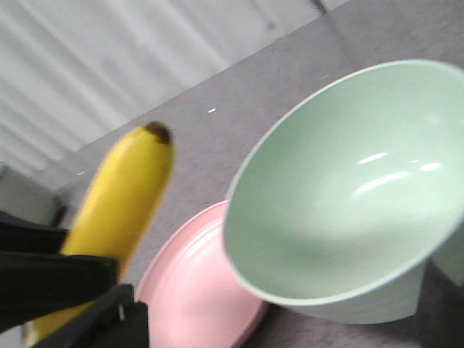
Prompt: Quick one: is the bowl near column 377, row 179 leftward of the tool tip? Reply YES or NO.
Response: NO

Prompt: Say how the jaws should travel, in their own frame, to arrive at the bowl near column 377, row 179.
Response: right 8.6 cm, down 4.3 cm, forward 24.4 cm

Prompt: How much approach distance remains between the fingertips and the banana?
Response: 12.0 cm

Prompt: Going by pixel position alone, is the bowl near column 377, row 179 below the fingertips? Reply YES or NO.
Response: NO

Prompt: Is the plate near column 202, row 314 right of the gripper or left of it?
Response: left

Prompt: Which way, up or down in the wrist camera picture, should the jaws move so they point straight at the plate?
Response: down

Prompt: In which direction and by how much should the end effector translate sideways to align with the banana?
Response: left 8.6 cm

